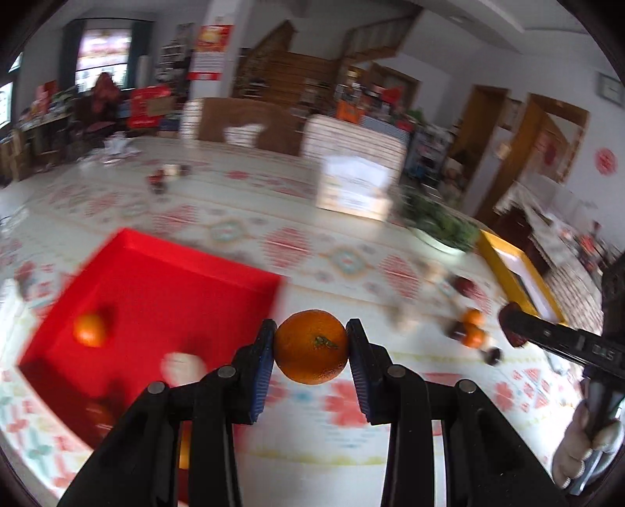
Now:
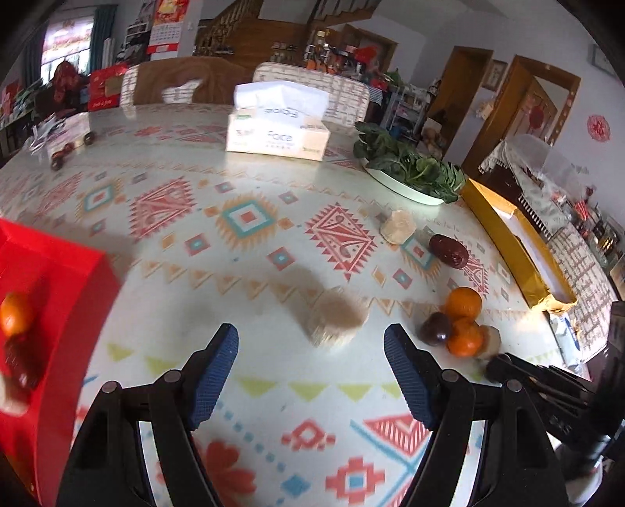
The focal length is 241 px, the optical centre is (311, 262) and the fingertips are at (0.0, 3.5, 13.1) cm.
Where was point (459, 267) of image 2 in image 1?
[471, 298]
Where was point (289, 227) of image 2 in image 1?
[372, 269]
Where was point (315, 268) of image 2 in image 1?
[391, 295]
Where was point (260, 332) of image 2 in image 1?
[372, 327]
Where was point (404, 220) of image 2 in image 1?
[437, 267]
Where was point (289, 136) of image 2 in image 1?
[362, 202]
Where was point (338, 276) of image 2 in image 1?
[403, 300]
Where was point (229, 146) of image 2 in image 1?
[318, 204]
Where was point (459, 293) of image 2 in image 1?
[471, 312]
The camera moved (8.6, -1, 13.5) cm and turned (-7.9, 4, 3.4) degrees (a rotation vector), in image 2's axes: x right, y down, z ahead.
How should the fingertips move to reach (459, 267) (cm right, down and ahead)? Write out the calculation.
Same point in image 1: (471, 298)
Lens distortion: too large to triangulate
Depth ≈ 23.9 cm
Right of the camera ≈ 16.9 cm
Down from the camera ≈ 0.6 cm
From the fingertips = (right, down, depth) - fingertips = (16.9, 0.6, 23.9) - (0.0, 3.5, 13.1) = (16.9, -2.9, 10.8) cm
Between the fingers? no
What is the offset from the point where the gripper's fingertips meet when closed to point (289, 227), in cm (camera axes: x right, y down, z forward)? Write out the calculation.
Same point in image 1: (372, 269)
Lens distortion: small
Without the rotation = (372, 269) rotated by (7.9, -4, -3.4) degrees = (354, 233)
Disparity in x = 354 - 289 = 65 px
Pixels from centre = 354 - 311 = 43 px
Depth = (focal length * move right - pixels from centre * move ahead) / disparity = (241 * 8.6 - 43 * 13.5) / 65 = (2072.6 - 580.5) / 65 = 1492.1 / 65 = 23.0 cm
Right of the camera = (x - centre x) * depth / focal length = (289 - 311) * 23.0 / 241 = -2.1 cm
Down from the camera = (y - centre y) * depth / focal length = (227 - 262) * 23.0 / 241 = -3.3 cm
From the fingertips = (right, down, depth) - fingertips = (-2.1, -3.3, 23.0) - (0.0, 3.5, 13.1) = (-2.1, -6.8, 9.9) cm
Between the fingers? no
